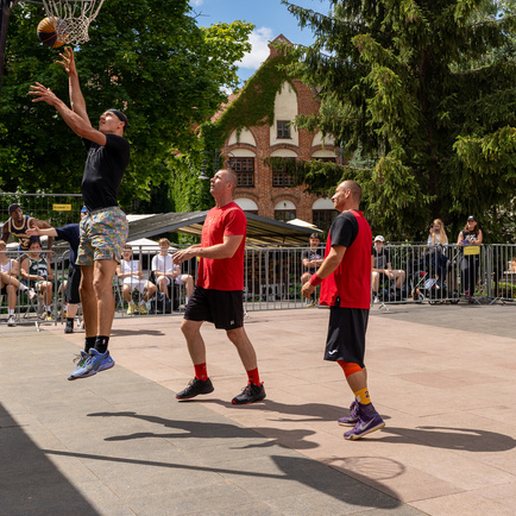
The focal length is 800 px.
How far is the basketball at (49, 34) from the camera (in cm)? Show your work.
Edges: (46, 16), (57, 47)
True span ≈ 27.1 cm
Apparent span = √((57 - 46)² + (47 - 16)²) = 33 px
Distance = focal length × true span / apparent span = 800 × 27.1 / 33 = 657.0 cm
